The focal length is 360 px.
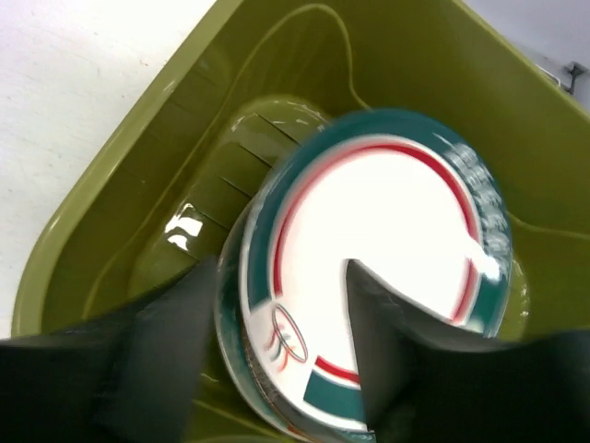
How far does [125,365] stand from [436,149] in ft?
0.562

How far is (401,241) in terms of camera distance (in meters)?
0.192

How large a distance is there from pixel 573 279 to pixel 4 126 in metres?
0.483

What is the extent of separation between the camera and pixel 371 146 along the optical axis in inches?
7.02

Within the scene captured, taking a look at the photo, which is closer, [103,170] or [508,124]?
[103,170]

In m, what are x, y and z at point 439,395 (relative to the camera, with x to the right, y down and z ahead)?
(0.023, 0.027, 0.056)

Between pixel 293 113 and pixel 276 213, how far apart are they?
162 mm

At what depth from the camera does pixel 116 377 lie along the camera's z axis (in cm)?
6.5

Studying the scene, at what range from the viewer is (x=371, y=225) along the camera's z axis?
18.6cm

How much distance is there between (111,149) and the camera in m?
0.128

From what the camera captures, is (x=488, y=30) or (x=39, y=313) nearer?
(x=39, y=313)

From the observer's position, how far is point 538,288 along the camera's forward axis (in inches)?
14.02

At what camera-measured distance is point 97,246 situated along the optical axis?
15.2 centimetres

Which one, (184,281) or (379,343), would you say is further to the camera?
(184,281)

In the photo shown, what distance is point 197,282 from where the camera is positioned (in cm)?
11.8

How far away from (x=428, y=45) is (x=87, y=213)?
211 millimetres

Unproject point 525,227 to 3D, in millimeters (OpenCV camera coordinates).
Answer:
(213, 0, 331)

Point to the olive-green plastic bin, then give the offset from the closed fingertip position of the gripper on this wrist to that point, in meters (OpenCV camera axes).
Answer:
(111, 194), offset (-0.064, -0.029, -0.012)
